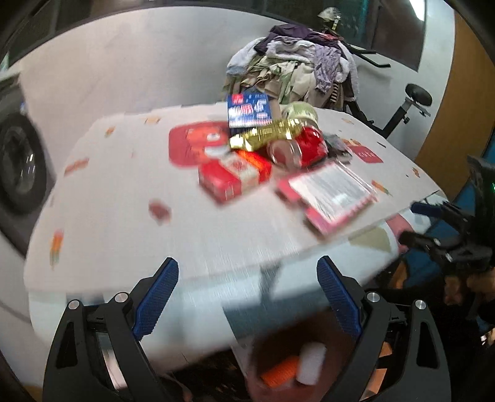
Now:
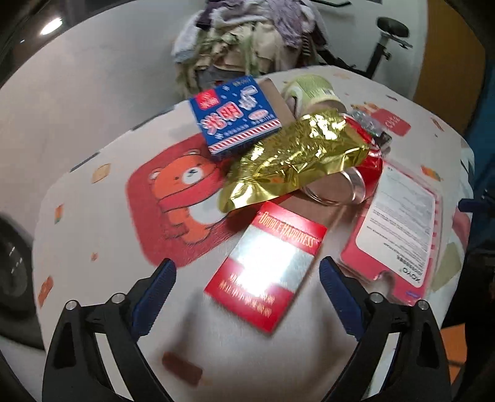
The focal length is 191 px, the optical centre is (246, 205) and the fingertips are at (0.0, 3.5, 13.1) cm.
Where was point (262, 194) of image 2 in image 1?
[245, 145]
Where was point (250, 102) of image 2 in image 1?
[260, 107]
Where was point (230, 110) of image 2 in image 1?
[247, 108]
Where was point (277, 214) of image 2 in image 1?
[248, 155]
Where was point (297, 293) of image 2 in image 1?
[245, 191]
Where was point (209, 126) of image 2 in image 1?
[232, 113]
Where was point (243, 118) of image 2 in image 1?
[253, 115]
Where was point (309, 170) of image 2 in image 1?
[271, 137]
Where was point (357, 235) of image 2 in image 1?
[291, 179]
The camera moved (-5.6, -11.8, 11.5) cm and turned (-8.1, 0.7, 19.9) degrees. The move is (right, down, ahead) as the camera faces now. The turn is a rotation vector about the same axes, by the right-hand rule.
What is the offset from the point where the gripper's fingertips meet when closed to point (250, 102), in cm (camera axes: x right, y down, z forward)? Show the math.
Match in image 1: (260, 107)
Lens distortion: too large to triangulate
Depth: about 19.1 cm
Right of the camera: about 0.4 cm
Down from the camera: about -11.6 cm
Offset = (right, down, depth) - fingertips = (0.4, -11.6, 19.1) - (0.0, 3.5, 13.1) = (0.4, -15.1, 6.0) cm
Is that point where the fingertips would close? no
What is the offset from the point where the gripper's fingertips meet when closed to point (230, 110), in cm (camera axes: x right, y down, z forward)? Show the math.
Match in image 1: (247, 108)
Lens distortion: too large to triangulate
Depth: about 19.2 cm
Right of the camera: about -1.8 cm
Down from the camera: about -10.5 cm
Offset = (right, down, depth) - fingertips = (-1.8, -10.5, 19.2) - (0.0, 3.5, 13.1) = (-1.8, -14.0, 6.1) cm
Is that point where the fingertips would close? no
